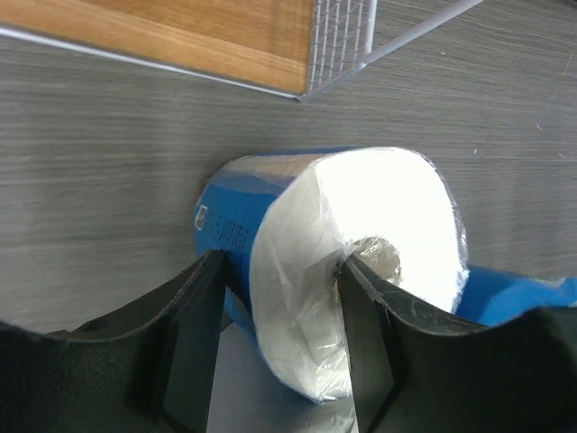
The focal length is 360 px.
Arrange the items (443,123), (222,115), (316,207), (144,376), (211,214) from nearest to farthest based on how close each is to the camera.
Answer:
(144,376) → (316,207) → (211,214) → (222,115) → (443,123)

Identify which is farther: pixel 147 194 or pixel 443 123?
pixel 443 123

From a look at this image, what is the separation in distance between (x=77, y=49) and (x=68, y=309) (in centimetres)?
14.4

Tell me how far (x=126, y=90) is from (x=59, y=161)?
0.054 meters

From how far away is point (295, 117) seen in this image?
246 mm

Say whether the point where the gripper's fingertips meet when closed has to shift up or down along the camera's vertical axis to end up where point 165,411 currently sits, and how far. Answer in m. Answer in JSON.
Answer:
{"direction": "down", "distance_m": 0.024}

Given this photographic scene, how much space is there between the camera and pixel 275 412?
137 millimetres

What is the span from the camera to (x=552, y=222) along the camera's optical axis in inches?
14.66

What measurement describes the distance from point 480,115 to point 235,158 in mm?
235

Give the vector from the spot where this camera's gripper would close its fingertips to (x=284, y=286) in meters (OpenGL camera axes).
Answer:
(0.002, -0.006, 0.021)

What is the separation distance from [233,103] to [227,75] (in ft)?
0.060

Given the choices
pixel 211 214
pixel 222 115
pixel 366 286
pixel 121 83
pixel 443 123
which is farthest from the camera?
pixel 443 123

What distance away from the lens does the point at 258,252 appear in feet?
0.408

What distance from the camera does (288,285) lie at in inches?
5.07

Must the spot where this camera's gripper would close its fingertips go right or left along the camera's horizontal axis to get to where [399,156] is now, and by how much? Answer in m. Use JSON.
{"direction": "right", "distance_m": 0.047}

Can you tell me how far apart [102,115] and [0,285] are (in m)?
0.105

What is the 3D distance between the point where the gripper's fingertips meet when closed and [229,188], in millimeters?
49

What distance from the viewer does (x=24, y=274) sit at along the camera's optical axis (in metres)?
0.187

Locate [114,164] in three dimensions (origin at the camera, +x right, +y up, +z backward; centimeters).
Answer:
(-10.0, 3.1, -20.2)

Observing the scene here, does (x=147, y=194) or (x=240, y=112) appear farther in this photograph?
(x=240, y=112)

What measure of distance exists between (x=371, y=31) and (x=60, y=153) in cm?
17.5

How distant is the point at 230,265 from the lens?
144mm

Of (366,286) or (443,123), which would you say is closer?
(366,286)

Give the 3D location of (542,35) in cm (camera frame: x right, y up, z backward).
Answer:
(25.2, 18.2, -34.9)

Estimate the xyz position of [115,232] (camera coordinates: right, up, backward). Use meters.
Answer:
(-0.100, -0.008, -0.204)

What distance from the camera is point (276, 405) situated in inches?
5.47

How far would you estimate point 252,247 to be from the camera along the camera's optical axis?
124mm
